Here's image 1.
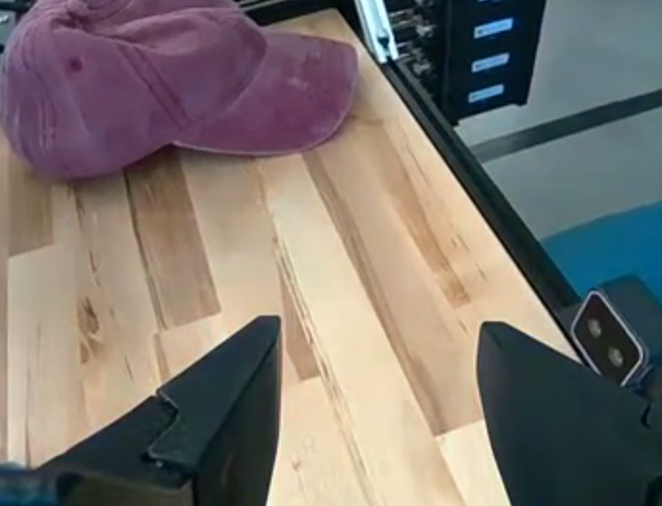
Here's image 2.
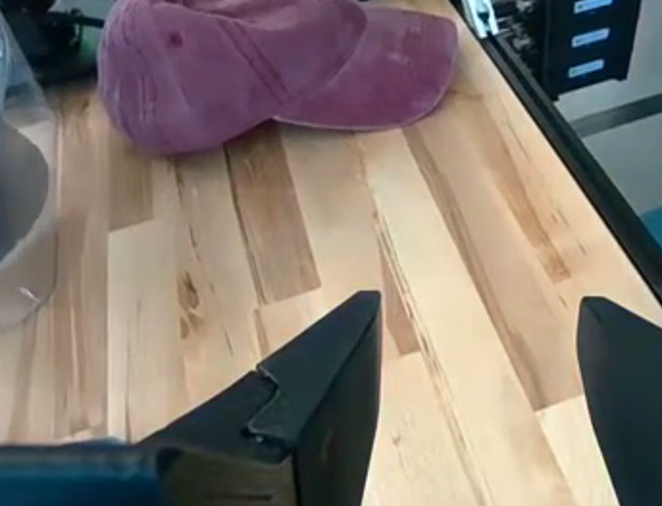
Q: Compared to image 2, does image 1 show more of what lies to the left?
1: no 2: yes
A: 1
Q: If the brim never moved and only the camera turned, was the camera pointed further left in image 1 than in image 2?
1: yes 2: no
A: 2
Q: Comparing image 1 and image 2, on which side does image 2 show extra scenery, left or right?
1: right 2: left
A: 2
